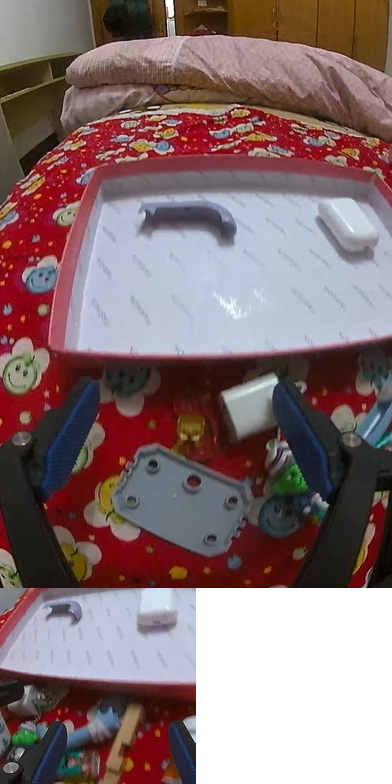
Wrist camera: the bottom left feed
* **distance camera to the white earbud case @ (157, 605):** 199 millimetres
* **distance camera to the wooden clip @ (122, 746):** 158 millimetres
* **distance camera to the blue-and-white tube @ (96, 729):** 163 millimetres
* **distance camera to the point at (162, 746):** 154 millimetres
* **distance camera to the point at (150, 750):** 156 millimetres
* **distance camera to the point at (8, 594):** 1364 millimetres
